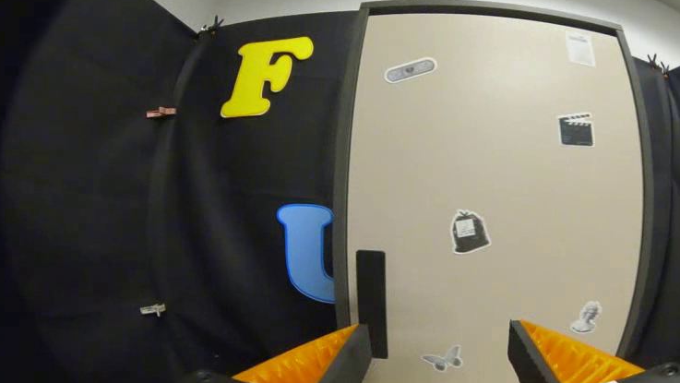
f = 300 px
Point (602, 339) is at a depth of twenty-two centimetres.
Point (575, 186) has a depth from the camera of twenty-five centimetres.
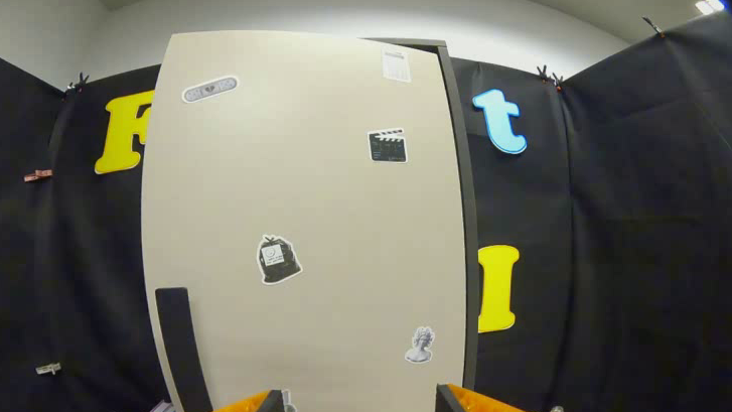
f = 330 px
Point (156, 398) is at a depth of sixty-four centimetres.
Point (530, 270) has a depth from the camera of ninety-seven centimetres.
